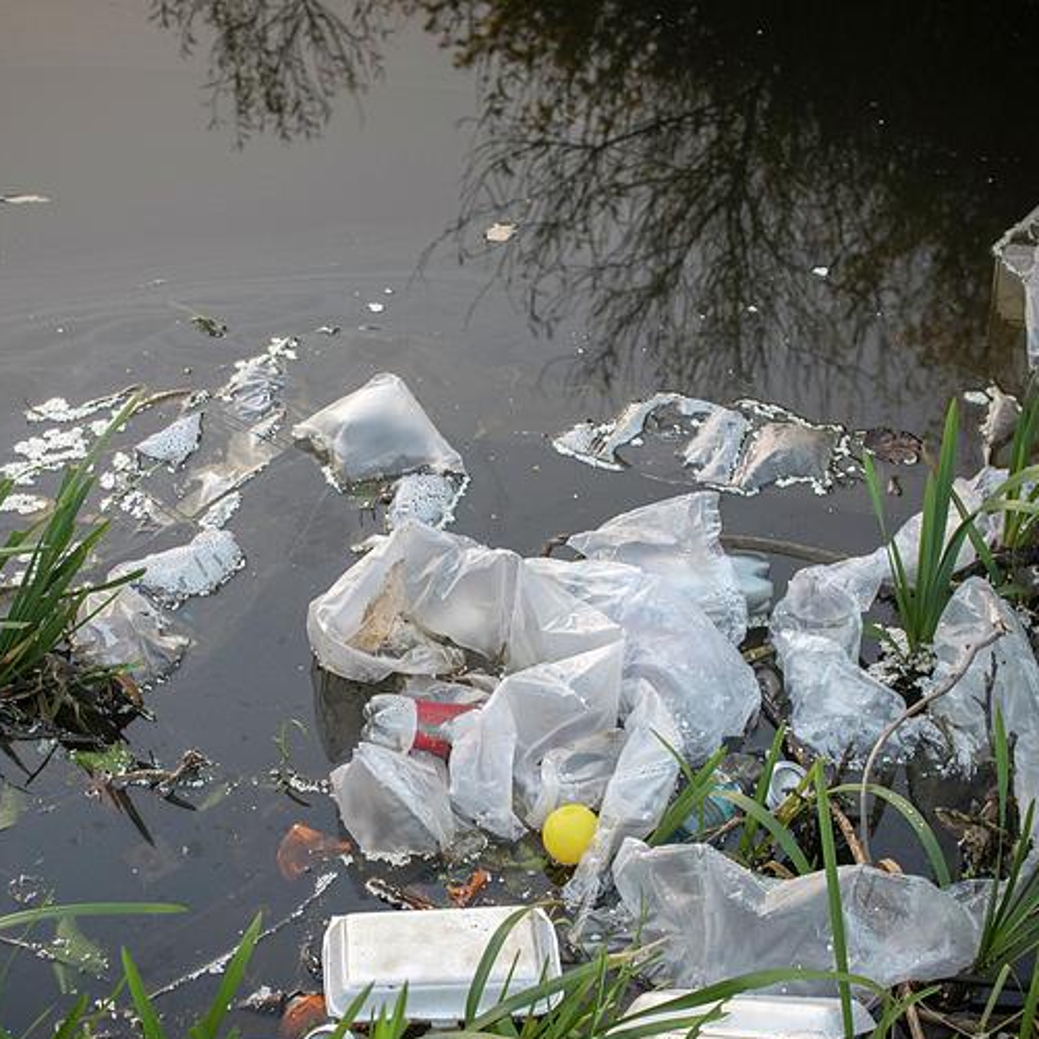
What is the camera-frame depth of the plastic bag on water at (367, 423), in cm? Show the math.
Edges: (383, 373), (461, 475)
Actual size across the line of sight ~ 25.9 cm
Size in pixels = sqrt((461 - 383)**2 + (475 - 373)**2) = 128 px
Focal length ~ 1520 px
Depth = focal length * actual size / size in pixels = 1520 * 25.9 / 128 = 307.6 cm
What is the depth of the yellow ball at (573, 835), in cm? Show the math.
Edges: (569, 803), (569, 868)
Actual size across the line of sight ~ 9.9 cm
Size in pixels = 868 - 803 = 65 px
Depth = focal length * actual size / size in pixels = 1520 * 9.9 / 65 = 231.5 cm
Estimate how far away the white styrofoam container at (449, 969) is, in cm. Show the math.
Edges: (322, 971), (560, 960)
Actual size across the line of sight ~ 33.1 cm
Size in pixels = sqrt((560 - 322)**2 + (971 - 960)**2) = 238 px
Depth = focal length * actual size / size in pixels = 1520 * 33.1 / 238 = 211.4 cm
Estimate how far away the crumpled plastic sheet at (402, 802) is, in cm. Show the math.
Edges: (334, 801), (450, 801)
Actual size across the line of sight ~ 18.1 cm
Size in pixels = 450 - 334 = 116 px
Depth = focal length * actual size / size in pixels = 1520 * 18.1 / 116 = 237.2 cm
